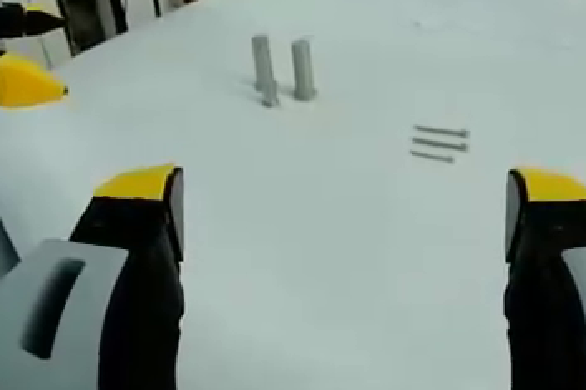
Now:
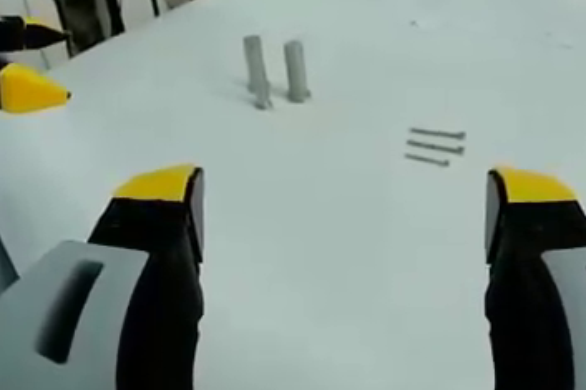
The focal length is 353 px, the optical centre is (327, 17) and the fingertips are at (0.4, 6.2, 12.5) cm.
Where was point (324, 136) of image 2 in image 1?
[331, 134]
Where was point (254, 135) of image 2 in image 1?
[261, 132]
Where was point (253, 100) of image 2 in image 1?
[259, 98]
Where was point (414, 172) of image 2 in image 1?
[419, 169]
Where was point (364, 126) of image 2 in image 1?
[370, 124]
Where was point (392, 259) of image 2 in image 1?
[400, 253]
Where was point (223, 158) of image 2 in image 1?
[227, 154]
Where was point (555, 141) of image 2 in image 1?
[557, 141]
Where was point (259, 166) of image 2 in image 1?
[266, 162]
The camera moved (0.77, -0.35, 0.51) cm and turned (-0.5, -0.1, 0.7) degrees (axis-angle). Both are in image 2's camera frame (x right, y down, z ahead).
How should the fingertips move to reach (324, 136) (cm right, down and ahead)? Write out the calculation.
Match in image 1: (331, 134)
Lens distortion: small
Without the rotation = (331, 134) rotated by (0.5, 0.1, -0.7) degrees = (333, 131)
Shift in x = 333 - 324 = 9 px, too small to triangulate
Depth ≈ 31.3 cm
Right of the camera ≈ -0.3 cm
Down from the camera ≈ 11.1 cm
Offset = (right, down, depth) - fingertips = (-0.3, 11.1, 31.3) - (0.4, 6.2, 12.5) = (-0.7, 4.9, 18.8) cm
Would closing now pinch that exact spot? no
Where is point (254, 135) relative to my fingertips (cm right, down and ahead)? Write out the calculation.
Match in image 1: (261, 132)
Lens distortion: small
Without the rotation = (261, 132) rotated by (0.5, 0.1, -0.7) degrees = (263, 129)
Shift in x = 263 - 254 = 9 px, too small to triangulate
Depth ≈ 31.8 cm
Right of the camera ≈ -6.9 cm
Down from the camera ≈ 11.2 cm
Offset = (right, down, depth) - fingertips = (-6.9, 11.2, 31.8) - (0.4, 6.2, 12.5) = (-7.3, 5.0, 19.3) cm
Would closing now pinch that exact spot? no
